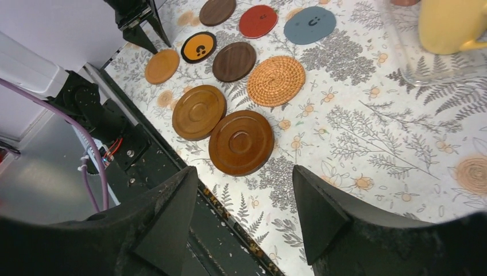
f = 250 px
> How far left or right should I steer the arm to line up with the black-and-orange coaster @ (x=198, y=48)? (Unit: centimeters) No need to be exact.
left: 10 cm
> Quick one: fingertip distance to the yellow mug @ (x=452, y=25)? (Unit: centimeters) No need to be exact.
31 cm
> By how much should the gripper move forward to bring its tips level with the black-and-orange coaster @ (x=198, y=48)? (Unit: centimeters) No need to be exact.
41 cm
